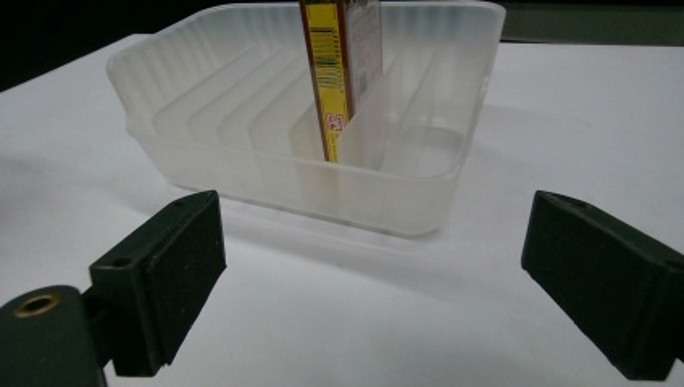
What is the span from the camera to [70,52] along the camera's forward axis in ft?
3.671

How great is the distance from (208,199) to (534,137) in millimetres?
261

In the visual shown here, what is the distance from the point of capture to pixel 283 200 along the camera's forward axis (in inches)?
8.82

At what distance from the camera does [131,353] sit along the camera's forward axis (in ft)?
0.207

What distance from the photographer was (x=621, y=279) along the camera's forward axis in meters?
0.068

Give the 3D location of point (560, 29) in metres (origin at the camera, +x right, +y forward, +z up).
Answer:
(0.915, 1.452, 0.683)

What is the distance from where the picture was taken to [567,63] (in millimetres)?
354

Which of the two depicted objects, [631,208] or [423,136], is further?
[423,136]

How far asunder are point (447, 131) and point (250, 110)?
15.5cm

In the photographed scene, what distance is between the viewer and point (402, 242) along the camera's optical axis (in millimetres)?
207

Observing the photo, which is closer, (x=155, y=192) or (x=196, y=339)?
(x=196, y=339)

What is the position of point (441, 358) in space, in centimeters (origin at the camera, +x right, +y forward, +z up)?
(4.5, 15.7, -7.5)

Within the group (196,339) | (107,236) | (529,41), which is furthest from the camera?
(529,41)

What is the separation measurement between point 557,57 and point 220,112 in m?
0.348

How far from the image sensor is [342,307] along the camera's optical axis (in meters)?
0.181

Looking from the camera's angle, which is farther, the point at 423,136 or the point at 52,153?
the point at 52,153

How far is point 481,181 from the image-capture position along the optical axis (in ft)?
0.783

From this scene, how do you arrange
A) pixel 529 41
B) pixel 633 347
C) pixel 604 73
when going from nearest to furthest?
pixel 633 347 → pixel 604 73 → pixel 529 41

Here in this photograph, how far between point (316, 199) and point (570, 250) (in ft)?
0.475

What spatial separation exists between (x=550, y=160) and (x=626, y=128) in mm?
77

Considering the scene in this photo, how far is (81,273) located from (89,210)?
0.206 feet

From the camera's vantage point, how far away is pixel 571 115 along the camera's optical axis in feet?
0.935

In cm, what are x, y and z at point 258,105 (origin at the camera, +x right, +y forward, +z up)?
(-5.3, 22.5, 5.6)
